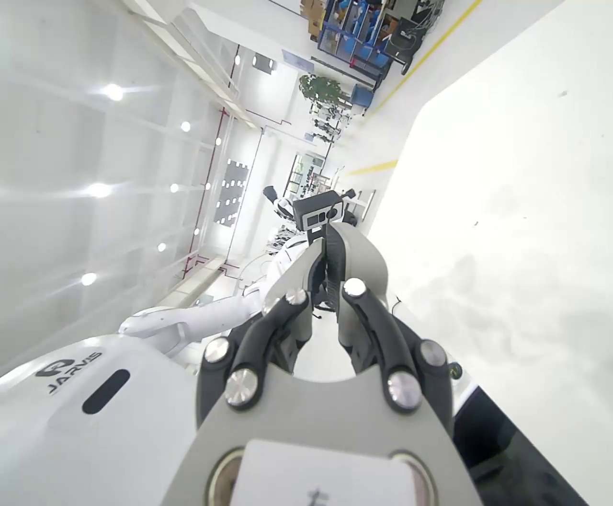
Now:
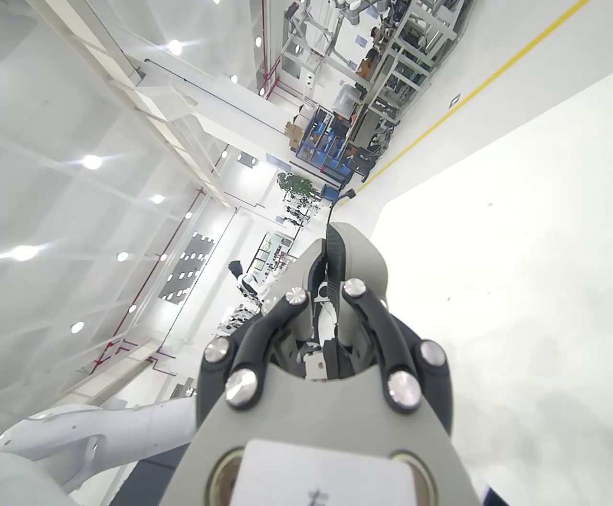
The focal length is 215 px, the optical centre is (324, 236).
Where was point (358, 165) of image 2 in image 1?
[398, 49]
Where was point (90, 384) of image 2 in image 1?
[185, 285]
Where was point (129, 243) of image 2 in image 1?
[175, 175]
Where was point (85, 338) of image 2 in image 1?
[170, 254]
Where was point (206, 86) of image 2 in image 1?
out of view
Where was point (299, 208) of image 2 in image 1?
[328, 120]
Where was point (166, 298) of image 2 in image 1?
[220, 222]
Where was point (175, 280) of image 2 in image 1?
[223, 206]
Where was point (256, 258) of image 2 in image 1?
[290, 180]
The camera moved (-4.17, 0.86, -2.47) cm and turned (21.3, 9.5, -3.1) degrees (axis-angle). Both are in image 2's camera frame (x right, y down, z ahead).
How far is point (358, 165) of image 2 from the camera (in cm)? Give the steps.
In image 1: (398, 49)
Lens distortion: small
Corrected for the turn = (398, 49) rotated by (-21.3, -9.5, 3.1) degrees = (355, 165)
Shift in x = 355 − 358 = -3 px, too small to triangulate
Depth ≈ 407.9 cm
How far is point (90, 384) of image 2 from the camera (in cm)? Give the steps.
In image 1: (185, 285)
Lens distortion: small
Corrected for the turn = (185, 285) rotated by (-21.3, -9.5, 3.1) degrees = (87, 386)
Shift in x = 87 − 90 = -3 px, too small to triangulate
Depth ≈ 517.3 cm
